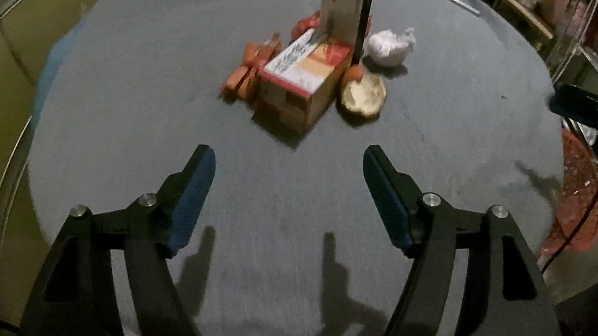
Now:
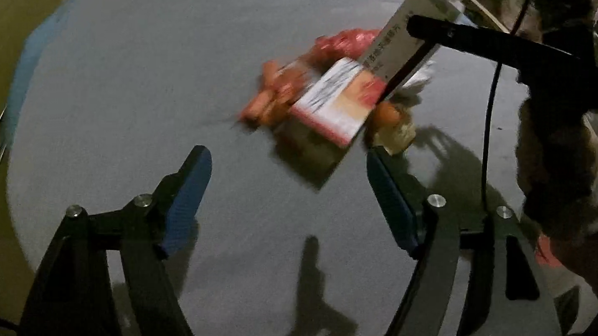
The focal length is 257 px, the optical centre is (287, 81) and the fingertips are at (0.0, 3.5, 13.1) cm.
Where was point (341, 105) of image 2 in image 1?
[306, 66]
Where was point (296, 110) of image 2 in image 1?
[263, 73]
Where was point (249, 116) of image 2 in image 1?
[229, 87]
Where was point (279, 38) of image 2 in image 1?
[268, 25]
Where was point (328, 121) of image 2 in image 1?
[292, 78]
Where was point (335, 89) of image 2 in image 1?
[301, 54]
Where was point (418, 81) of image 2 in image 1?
[396, 48]
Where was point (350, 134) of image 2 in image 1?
[312, 88]
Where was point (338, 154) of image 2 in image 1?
[304, 107]
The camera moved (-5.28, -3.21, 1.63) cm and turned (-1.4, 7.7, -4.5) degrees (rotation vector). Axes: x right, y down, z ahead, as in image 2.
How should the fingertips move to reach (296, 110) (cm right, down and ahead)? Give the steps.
Match in image 1: (263, 73)
Lens distortion: small
Without the rotation = (263, 73) rotated by (1.4, -7.7, 4.5) degrees = (228, 63)
Parallax in x = 228 - 296 = -68 px
Pixels from centre = 228 - 287 = -59 px
Depth = (focal length × move right - pixels from centre × move ahead) / parallax = (257 × (-5.28) - (-59) × 1.63) / (-68) = (-1356.96 - (-96.17)) / (-68) = -1260.79 / (-68) = 18.5 cm
Right of the camera = (x - centre x) × depth / focal length = (296 - 287) × 18.5 / 257 = 0.6 cm
Down from the camera = (y - centre y) × depth / focal length = (110 - 81) × 18.5 / 257 = 2.1 cm
From the fingertips = (right, down, depth) - fingertips = (0.6, 2.1, 18.5) - (0.0, 3.5, 13.1) = (0.6, -1.4, 5.4) cm
Between the fingers? no
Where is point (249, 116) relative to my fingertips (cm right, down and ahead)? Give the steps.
Match in image 1: (229, 87)
Lens distortion: small
Without the rotation = (229, 87) rotated by (1.4, -7.7, 4.5) degrees = (191, 75)
Parallax in x = 191 - 249 = -58 px
Pixels from centre = 191 - 287 = -96 px
Depth = (focal length × move right - pixels from centre × move ahead) / parallax = (257 × (-5.28) - (-96) × 1.63) / (-58) = (-1356.96 - (-156.48)) / (-58) = -1200.48 / (-58) = 20.7 cm
Right of the camera = (x - centre x) × depth / focal length = (249 - 287) × 20.7 / 257 = -3.1 cm
Down from the camera = (y - centre y) × depth / focal length = (116 - 81) × 20.7 / 257 = 2.8 cm
From the fingertips = (right, down, depth) - fingertips = (-3.1, 2.8, 20.7) - (0.0, 3.5, 13.1) = (-3.1, -0.7, 7.6) cm
Between the fingers? no
